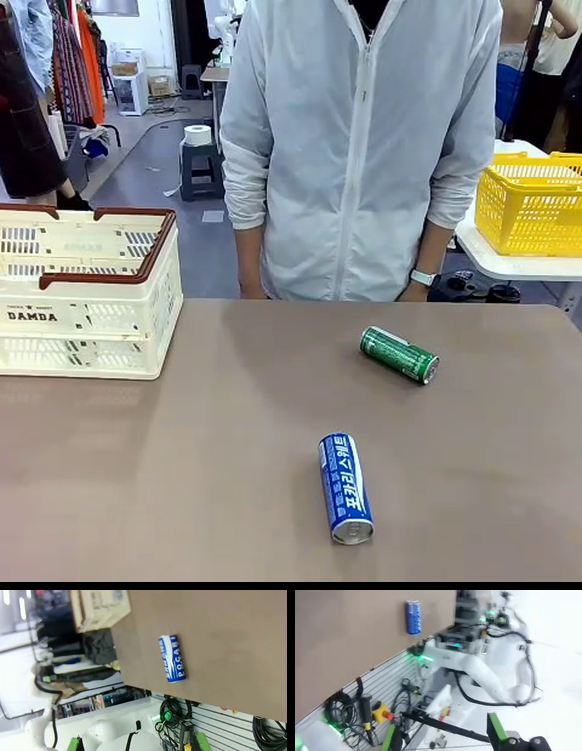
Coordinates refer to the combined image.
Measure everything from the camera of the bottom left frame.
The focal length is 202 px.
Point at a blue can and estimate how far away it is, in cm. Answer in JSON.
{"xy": [172, 658], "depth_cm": 54.1}
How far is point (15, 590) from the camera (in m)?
2.137
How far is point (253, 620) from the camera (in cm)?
30.6
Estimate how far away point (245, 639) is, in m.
0.338
